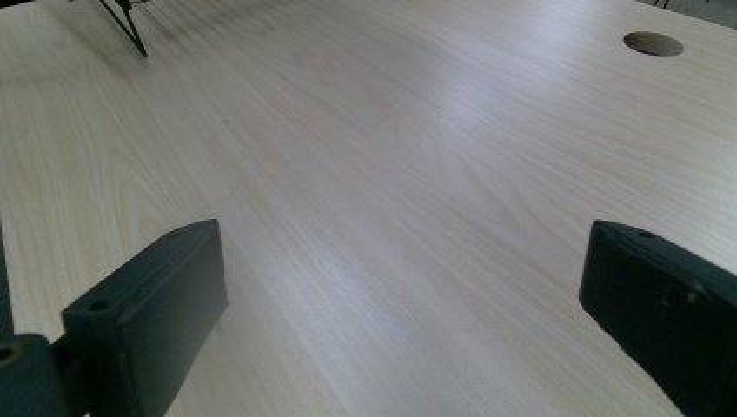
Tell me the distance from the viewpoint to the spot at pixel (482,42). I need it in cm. Maybe 35.8 centimeters.
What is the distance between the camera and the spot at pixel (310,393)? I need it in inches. Roughly 6.1 inches from the viewpoint.
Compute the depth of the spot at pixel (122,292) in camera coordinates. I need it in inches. 2.4 inches or so.
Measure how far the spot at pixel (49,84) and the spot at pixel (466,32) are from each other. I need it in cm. Around 39.0 centimeters.
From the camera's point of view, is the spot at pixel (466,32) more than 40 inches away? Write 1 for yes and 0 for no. 0
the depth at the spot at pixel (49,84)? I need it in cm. Roughly 33.6 centimeters.
